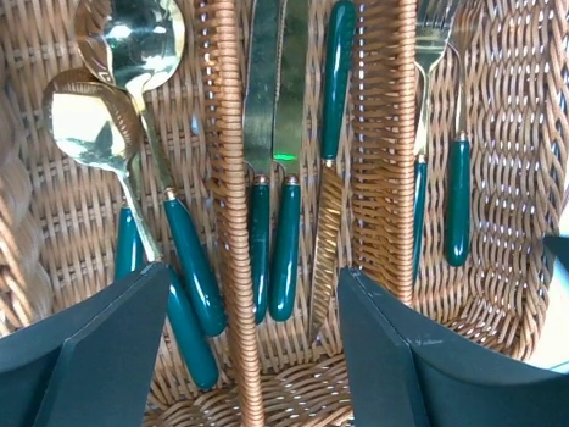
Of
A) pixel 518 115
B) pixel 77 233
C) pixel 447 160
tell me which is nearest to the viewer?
pixel 77 233

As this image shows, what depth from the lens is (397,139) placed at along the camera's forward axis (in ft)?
0.77

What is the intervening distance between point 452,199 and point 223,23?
0.19 m

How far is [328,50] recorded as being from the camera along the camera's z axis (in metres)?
0.25

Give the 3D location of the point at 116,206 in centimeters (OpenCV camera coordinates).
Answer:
(-8.4, -0.3, 23.7)

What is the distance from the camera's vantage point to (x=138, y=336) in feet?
0.39

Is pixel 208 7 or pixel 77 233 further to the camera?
pixel 77 233

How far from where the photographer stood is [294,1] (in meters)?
0.24

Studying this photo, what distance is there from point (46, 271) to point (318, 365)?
0.556 feet

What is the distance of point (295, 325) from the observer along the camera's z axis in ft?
0.97

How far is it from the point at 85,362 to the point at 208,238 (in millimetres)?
174

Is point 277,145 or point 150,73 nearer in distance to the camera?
point 150,73

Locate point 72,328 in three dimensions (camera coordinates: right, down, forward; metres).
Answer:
(-0.041, 0.022, 0.090)

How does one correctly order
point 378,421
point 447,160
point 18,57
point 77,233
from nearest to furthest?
point 378,421 < point 18,57 < point 77,233 < point 447,160

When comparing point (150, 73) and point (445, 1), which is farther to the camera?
point (445, 1)

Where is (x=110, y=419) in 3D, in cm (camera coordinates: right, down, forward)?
(-3.7, 4.3, 9.9)

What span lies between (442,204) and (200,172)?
0.527ft

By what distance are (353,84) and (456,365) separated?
0.21 m

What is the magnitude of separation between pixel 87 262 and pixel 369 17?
7.45 inches

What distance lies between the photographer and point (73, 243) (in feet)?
0.76

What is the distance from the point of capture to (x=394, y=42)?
22.8cm

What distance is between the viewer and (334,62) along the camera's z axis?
0.25 metres

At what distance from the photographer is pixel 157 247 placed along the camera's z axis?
0.24 metres
